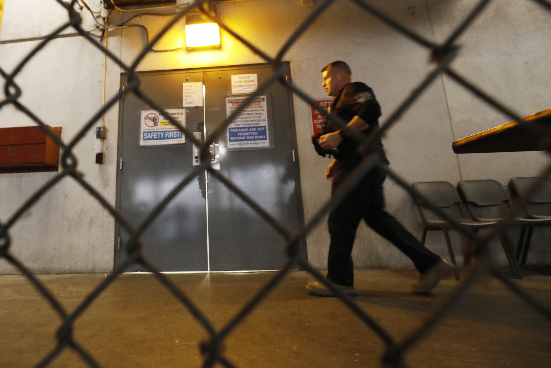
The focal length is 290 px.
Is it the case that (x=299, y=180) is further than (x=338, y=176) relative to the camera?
Yes

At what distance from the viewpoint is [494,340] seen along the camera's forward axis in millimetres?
1060

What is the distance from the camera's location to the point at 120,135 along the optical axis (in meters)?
2.91

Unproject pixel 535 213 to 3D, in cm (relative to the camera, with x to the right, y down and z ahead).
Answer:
(243, 27, 270)

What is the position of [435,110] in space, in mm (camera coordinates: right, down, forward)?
(1593, -726, 2869)

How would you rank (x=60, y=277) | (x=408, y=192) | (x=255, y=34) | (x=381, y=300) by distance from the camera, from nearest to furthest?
(x=408, y=192) < (x=381, y=300) < (x=60, y=277) < (x=255, y=34)

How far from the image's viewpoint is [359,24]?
3.04 metres

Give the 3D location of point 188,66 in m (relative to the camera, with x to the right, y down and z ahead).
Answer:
(-0.90, -1.22, 3.00)

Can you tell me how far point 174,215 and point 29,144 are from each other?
1547mm

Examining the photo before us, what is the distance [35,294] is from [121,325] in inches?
43.7

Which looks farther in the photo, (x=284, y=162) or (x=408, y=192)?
(x=284, y=162)

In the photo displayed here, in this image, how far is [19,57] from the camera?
3.20 m

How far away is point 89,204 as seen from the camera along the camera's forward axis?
2811 millimetres

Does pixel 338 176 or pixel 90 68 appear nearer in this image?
pixel 338 176

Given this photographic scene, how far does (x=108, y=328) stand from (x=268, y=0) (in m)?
3.23

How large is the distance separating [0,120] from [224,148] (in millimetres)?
2423

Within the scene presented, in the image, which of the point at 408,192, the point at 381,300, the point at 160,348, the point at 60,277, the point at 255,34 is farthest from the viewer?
the point at 255,34

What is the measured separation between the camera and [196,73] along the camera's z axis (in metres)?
3.00

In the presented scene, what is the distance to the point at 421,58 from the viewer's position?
9.77 feet

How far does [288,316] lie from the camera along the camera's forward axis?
1.36 metres

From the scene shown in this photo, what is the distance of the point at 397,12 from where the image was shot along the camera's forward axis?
3.03 metres

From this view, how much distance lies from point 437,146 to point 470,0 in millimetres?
1676

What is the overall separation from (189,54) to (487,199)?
3.23 metres
